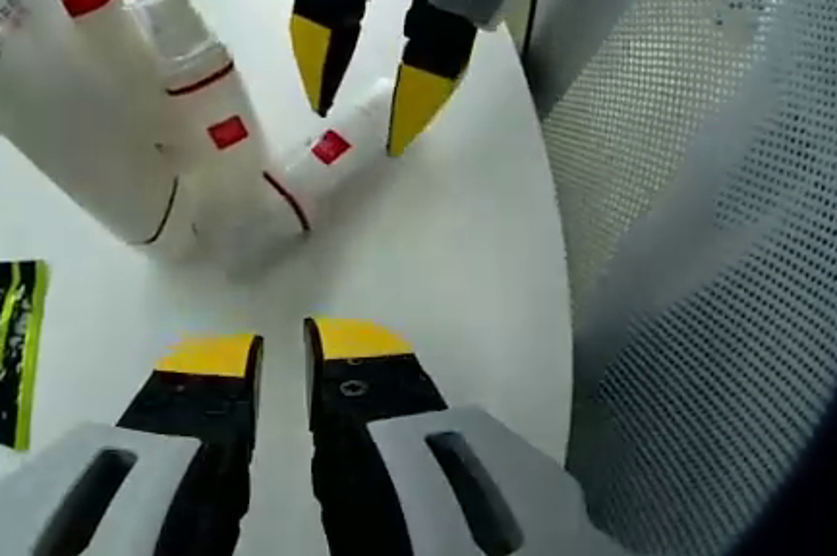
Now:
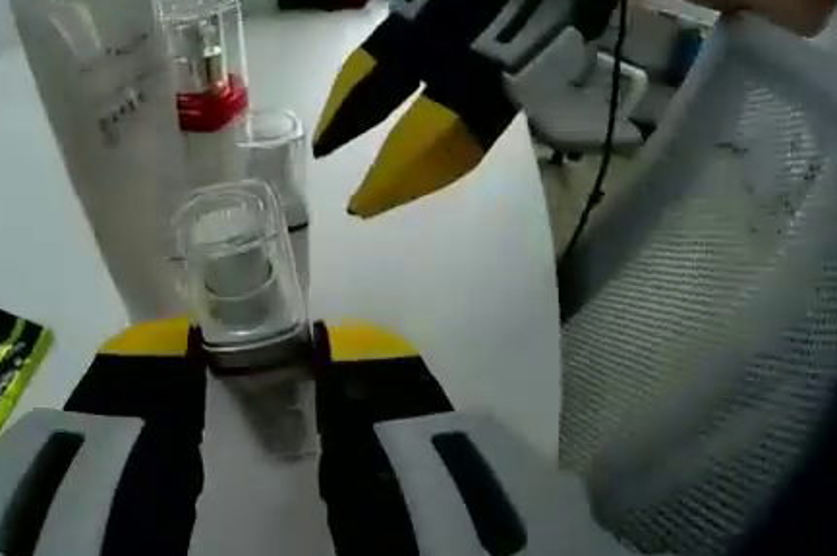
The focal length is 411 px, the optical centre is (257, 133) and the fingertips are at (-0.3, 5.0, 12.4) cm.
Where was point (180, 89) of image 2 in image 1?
out of view
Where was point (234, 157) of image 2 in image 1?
[134, 24]
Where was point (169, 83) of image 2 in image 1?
out of view
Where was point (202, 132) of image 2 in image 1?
[92, 11]
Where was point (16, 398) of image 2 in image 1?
[36, 343]
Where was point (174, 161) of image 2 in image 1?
[73, 50]
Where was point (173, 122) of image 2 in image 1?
[60, 14]
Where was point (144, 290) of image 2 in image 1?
[106, 195]
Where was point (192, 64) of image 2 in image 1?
out of view
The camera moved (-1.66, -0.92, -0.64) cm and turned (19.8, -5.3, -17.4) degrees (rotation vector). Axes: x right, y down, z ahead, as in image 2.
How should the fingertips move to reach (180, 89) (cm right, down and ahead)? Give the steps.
Same point in image 1: out of view, so can't triangulate
Depth: about 16.1 cm
Right of the camera = (x - centre x) * depth / focal length = (180 - 257) * 16.1 / 411 = -3.0 cm
Down from the camera = (y - centre y) * depth / focal length = (89 - 133) * 16.1 / 411 = -1.7 cm
From the fingertips = (right, down, depth) - fingertips = (-3.0, -1.7, 16.1) - (-0.3, 5.0, 12.4) = (-2.7, -6.7, 3.7) cm
Is that point where the fingertips would close? no
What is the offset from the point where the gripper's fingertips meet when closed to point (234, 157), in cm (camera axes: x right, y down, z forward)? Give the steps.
Same point in image 1: (134, 24)
Lens distortion: too large to triangulate
Depth: about 15.2 cm
Right of the camera = (x - centre x) * depth / focal length = (234 - 257) * 15.2 / 411 = -0.9 cm
Down from the camera = (y - centre y) * depth / focal length = (157 - 133) * 15.2 / 411 = 0.9 cm
From the fingertips = (right, down, depth) - fingertips = (-0.9, 0.9, 15.2) - (-0.3, 5.0, 12.4) = (-0.6, -4.1, 2.8) cm
Is that point where the fingertips would close? no
